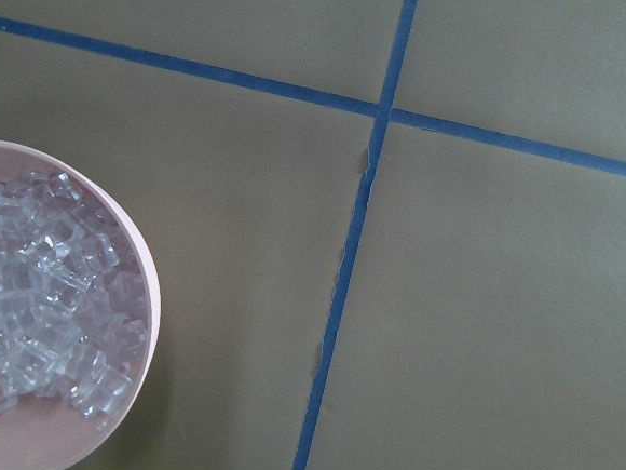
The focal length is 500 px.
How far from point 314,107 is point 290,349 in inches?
7.25

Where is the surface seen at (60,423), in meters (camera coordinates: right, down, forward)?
(-0.171, 0.128, 0.339)

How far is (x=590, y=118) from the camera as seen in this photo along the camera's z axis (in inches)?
14.67

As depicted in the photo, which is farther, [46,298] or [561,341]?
[561,341]

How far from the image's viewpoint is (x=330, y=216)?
378mm

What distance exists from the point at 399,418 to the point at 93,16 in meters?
0.382

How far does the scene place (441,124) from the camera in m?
0.374

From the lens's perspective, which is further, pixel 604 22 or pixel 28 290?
pixel 604 22

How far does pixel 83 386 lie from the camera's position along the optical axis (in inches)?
12.87

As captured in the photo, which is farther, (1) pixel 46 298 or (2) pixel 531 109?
(2) pixel 531 109

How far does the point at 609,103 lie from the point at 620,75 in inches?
0.87

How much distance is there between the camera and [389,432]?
385 millimetres

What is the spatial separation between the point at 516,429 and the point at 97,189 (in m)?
0.345

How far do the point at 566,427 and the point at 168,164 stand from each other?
36.5 centimetres

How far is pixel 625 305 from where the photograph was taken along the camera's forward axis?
379mm

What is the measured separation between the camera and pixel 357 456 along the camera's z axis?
0.386m

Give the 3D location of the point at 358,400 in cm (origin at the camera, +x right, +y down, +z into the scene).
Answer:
(3.5, 12.7, 38.4)

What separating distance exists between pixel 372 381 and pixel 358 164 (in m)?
0.166

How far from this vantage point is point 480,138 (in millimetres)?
374

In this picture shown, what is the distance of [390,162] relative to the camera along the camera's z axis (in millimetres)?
375

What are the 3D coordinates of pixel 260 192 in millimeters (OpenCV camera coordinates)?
(-39, -32, 377)
